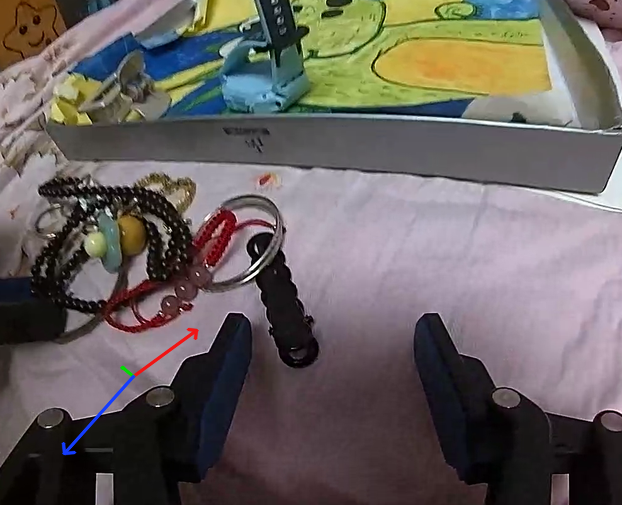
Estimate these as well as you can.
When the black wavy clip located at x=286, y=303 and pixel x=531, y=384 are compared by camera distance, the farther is the black wavy clip located at x=286, y=303.
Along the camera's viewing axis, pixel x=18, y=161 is 23.1 cm out.
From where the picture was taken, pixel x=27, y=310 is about 12.8 cm away.
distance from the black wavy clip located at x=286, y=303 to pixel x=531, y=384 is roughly 8.5 cm
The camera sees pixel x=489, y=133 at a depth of 12.8 cm.
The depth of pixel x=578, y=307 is 10.8 cm.
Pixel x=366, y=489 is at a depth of 9.2 cm.
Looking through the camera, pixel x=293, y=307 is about 13.1 cm away.
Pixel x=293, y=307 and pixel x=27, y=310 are 11.2 cm apart.
